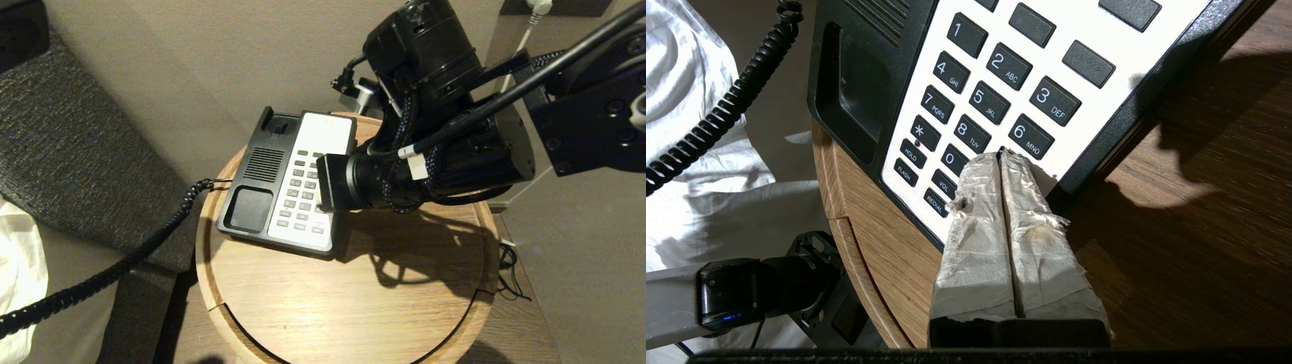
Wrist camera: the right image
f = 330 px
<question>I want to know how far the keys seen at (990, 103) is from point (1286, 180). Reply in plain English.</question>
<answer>The 3D distance between the keys seen at (990, 103) and point (1286, 180) comes to 4.1 inches.</answer>
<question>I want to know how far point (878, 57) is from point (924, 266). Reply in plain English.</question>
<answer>The 3D distance between point (878, 57) and point (924, 266) comes to 4.9 inches.</answer>
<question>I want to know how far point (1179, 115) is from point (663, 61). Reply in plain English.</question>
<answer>The 3D distance between point (1179, 115) and point (663, 61) comes to 20.7 inches.</answer>
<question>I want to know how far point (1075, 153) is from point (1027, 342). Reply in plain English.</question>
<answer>The 3D distance between point (1075, 153) and point (1027, 342) comes to 2.6 inches.</answer>
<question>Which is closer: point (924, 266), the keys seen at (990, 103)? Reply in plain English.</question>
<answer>Point (924, 266) and the keys seen at (990, 103) differ in depth, and the closer of them is the keys seen at (990, 103).</answer>
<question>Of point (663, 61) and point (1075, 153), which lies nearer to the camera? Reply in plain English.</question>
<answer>Comparing point (663, 61) and point (1075, 153), the smaller distance from the camera belongs to point (1075, 153).</answer>
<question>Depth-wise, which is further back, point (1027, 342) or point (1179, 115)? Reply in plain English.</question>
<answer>Comparing how far point (1027, 342) and point (1179, 115) are from the camera, the farther is point (1179, 115).</answer>
